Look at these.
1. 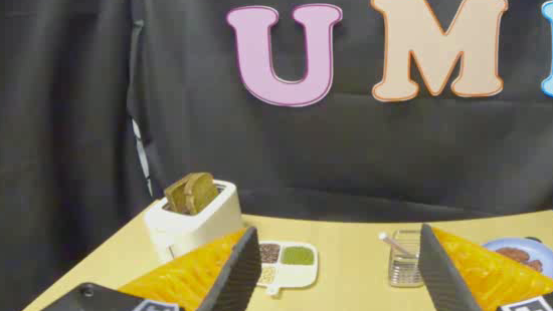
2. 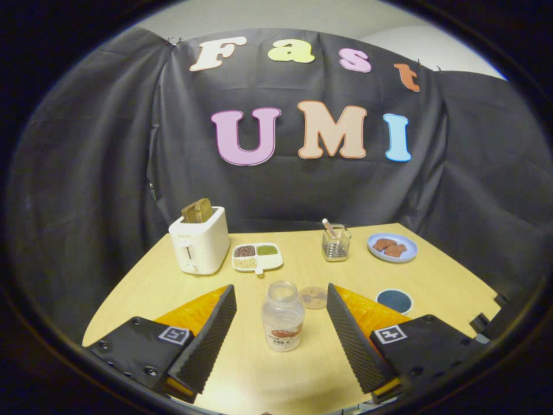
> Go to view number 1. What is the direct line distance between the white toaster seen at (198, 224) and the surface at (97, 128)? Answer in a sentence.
The distance from the white toaster seen at (198, 224) to the surface at (97, 128) is 57.2cm.
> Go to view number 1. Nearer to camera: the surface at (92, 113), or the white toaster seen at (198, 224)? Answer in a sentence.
Between the surface at (92, 113) and the white toaster seen at (198, 224), the one that comes first in depth is the white toaster seen at (198, 224).
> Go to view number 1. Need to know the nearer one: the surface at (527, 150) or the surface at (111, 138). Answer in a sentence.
Between the surface at (527, 150) and the surface at (111, 138), the one that comes first in depth is the surface at (527, 150).
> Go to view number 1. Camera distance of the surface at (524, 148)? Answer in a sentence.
The surface at (524, 148) sits 70.0cm from the camera.
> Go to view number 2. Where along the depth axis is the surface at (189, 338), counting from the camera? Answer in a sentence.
The surface at (189, 338) appears at a camera distance of 6.0cm.
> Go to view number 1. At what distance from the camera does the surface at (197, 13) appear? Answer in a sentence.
The distance between the lens and the surface at (197, 13) is 79.8cm.
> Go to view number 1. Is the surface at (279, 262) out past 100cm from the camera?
no
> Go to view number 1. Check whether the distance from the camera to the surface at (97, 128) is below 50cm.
no
